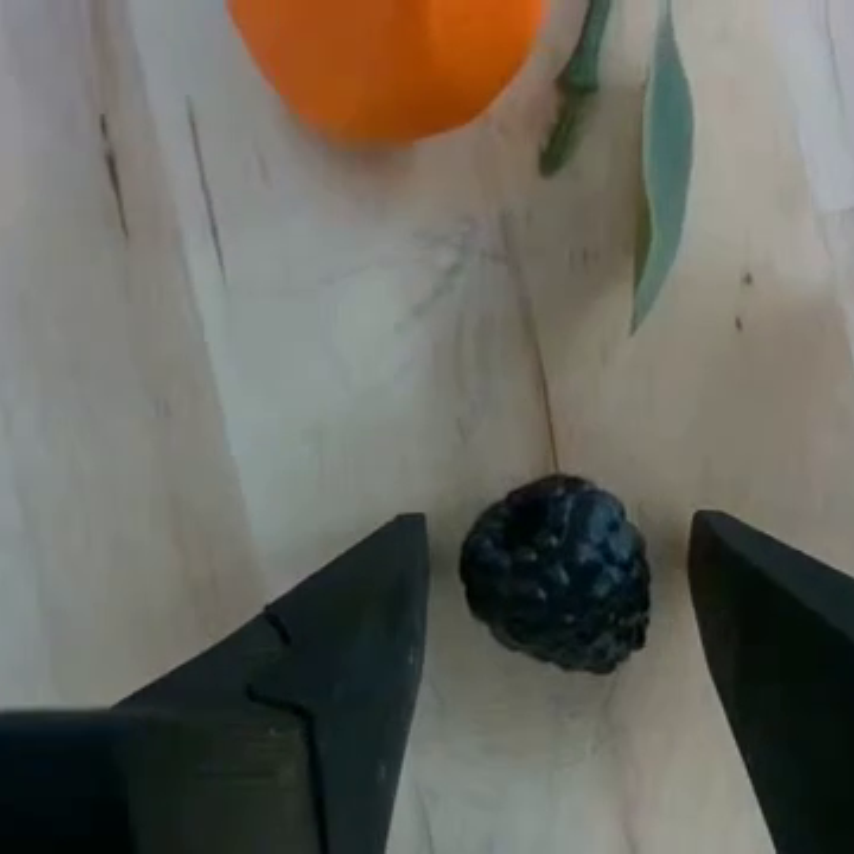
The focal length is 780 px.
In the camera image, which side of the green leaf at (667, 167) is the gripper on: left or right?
Left.
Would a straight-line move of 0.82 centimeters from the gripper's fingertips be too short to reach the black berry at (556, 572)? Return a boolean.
True
